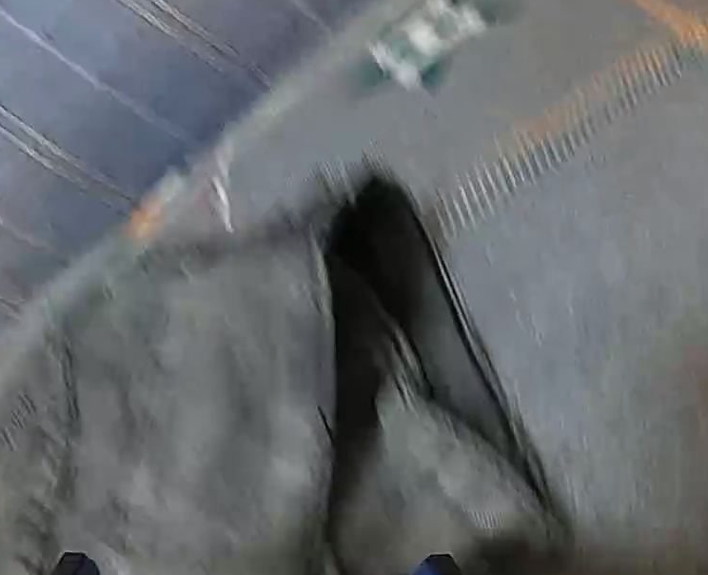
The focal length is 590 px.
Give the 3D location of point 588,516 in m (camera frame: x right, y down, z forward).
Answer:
(0.077, 0.068, 0.166)

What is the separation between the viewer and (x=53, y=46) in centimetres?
38.6

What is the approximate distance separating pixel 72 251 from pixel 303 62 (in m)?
0.25

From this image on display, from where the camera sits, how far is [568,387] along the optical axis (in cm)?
19.3

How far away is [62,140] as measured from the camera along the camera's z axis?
0.42 meters

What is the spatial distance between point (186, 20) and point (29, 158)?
0.553 feet

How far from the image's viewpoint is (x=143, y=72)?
411 mm

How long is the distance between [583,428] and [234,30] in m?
0.37

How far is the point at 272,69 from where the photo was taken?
0.44 m

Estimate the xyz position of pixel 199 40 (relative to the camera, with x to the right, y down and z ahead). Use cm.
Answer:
(-10.8, -19.3, 41.0)

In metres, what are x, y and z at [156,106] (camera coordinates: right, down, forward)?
(-0.147, -0.147, 0.427)

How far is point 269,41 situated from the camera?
1.388 ft

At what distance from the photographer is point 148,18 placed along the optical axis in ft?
1.29

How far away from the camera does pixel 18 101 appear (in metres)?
0.40

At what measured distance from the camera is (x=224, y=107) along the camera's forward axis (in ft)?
1.45
